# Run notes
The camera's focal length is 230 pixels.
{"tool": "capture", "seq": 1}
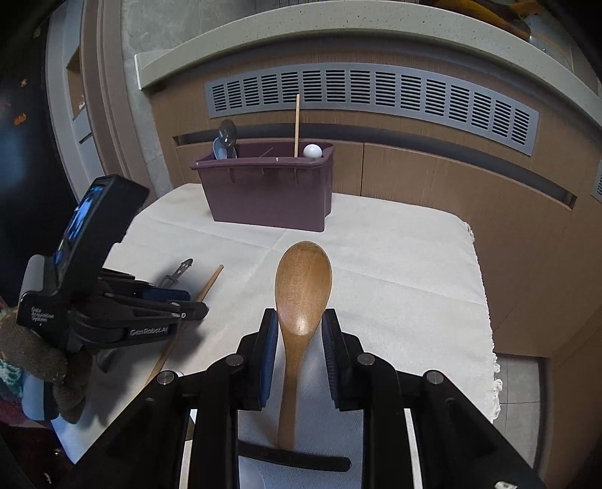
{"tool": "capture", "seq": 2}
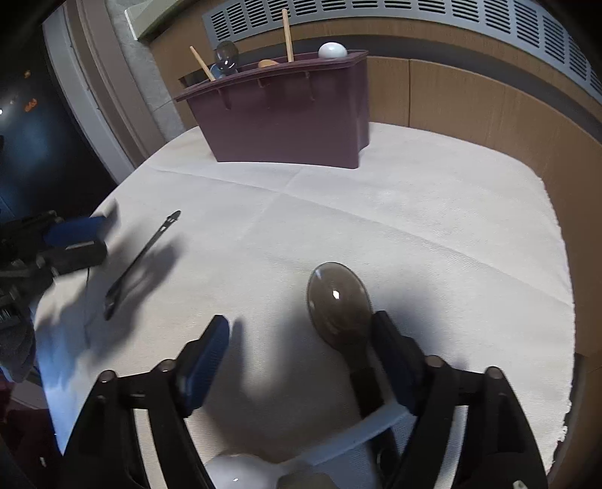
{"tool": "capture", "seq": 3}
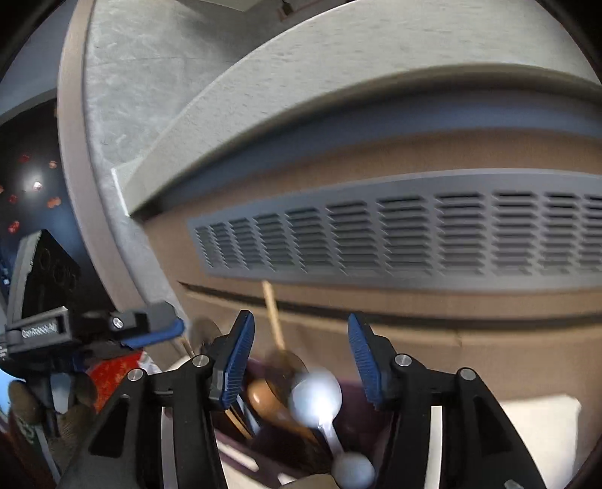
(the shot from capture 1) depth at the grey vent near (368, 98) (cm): 26.9
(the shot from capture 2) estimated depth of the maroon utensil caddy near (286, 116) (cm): 17.4
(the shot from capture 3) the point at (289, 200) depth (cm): 17.8
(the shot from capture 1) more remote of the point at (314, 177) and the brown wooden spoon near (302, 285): point at (314, 177)
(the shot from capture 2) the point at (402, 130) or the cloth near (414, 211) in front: cloth near (414, 211)
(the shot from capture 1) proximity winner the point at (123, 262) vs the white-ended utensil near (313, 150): white-ended utensil near (313, 150)
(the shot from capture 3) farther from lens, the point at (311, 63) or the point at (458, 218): point at (458, 218)
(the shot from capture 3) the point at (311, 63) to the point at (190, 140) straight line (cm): 13.0
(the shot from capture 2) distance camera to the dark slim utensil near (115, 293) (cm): 17.0
